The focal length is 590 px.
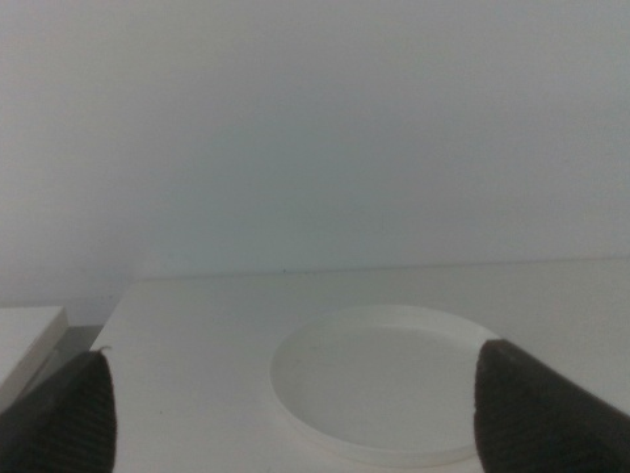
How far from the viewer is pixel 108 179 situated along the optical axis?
2.005ft

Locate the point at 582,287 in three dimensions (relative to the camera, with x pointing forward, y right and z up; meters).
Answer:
(0.593, 0.258, -0.049)

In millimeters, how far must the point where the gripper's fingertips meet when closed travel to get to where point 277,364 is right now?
361

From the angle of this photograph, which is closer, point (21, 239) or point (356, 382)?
point (356, 382)

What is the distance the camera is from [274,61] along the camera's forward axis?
1.876 ft

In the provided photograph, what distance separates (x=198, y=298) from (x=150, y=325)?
0.064m

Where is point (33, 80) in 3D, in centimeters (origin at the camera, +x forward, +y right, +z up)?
(57.0, -27.5, 15.2)

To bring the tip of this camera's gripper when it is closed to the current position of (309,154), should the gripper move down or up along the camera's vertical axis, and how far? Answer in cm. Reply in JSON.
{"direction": "up", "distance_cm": 11.3}

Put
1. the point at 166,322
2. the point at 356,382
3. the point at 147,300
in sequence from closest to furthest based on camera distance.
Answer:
the point at 356,382 < the point at 166,322 < the point at 147,300

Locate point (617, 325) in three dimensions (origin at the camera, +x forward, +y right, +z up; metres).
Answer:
(0.524, 0.257, -0.076)

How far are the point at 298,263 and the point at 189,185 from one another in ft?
0.477

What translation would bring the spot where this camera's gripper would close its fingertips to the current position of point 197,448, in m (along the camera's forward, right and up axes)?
(0.276, -0.076, -0.113)

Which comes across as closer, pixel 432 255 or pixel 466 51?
pixel 466 51

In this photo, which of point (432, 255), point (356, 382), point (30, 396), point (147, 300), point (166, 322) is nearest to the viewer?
point (30, 396)

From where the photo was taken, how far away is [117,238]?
63.7 centimetres

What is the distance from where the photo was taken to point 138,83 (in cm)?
57.5

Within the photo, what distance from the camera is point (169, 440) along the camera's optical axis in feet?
1.319

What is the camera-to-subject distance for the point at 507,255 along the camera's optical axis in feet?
2.163

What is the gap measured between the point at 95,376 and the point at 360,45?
515 mm

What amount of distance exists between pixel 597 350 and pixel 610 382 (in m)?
0.047

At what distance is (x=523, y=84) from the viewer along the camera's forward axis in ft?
1.932

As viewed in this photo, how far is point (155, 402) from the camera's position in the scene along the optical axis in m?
0.443

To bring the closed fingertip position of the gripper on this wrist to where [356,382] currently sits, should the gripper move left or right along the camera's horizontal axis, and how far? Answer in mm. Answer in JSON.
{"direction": "right", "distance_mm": 34}

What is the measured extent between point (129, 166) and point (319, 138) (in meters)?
0.198

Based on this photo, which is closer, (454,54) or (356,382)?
(356,382)

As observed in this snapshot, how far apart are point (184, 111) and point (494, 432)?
52.7 centimetres

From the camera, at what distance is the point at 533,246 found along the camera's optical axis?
65.6cm
